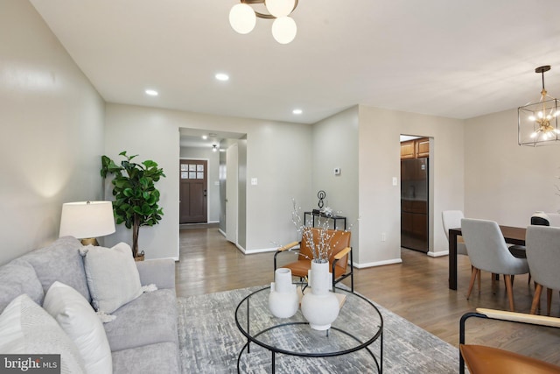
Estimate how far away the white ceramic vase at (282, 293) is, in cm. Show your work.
Edge pixels: (284, 267), (283, 318)
Physical span: about 31.7 cm
Span in pixels = sqrt((284 - 283)^2 + (318 - 267)^2) = 51 px
Focal length: about 260 px
Depth = focal length * physical span / span in pixels = 260 * 31.7 / 51 = 161.6 cm
